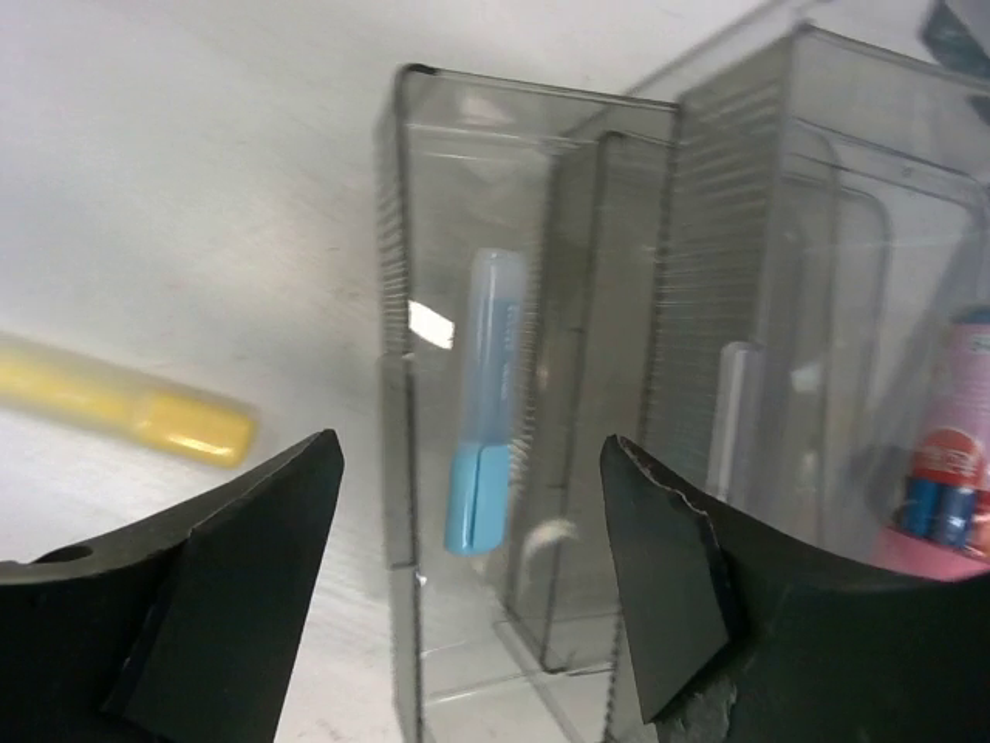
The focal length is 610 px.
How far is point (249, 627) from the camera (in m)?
0.094
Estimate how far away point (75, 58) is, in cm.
24.0
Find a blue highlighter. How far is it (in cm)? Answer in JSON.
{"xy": [480, 468], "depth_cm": 24.4}
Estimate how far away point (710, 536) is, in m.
0.083
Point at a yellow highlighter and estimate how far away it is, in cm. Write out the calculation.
Position in the image: (81, 390)
Edges: (114, 433), (131, 373)
Size in the image = √((131 - 114)² + (433 - 373)²) = 62 px
Actual size ≈ 2.7 cm
Distance = focal length · actual size / size in the image = 610 · 2.7 / 62 = 26.6 cm
